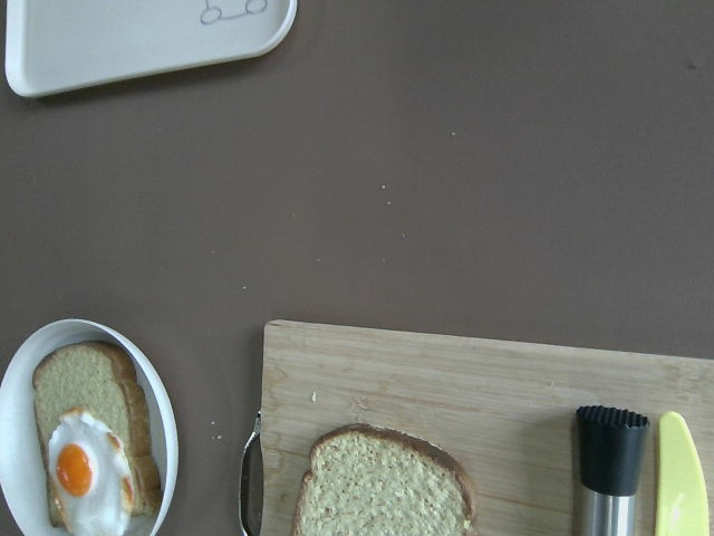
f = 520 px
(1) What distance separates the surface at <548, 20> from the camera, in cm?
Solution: Maybe 29.7 centimetres.
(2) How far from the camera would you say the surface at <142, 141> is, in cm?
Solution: Estimated at 42.2 centimetres.
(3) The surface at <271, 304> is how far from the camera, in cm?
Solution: The camera is 37.0 centimetres from the surface at <271, 304>.
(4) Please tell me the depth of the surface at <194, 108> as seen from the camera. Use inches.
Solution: Depth: 15.8 inches.
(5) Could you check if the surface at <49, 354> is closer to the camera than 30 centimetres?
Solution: Nope
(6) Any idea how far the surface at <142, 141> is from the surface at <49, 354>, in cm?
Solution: About 19.5 centimetres apart.
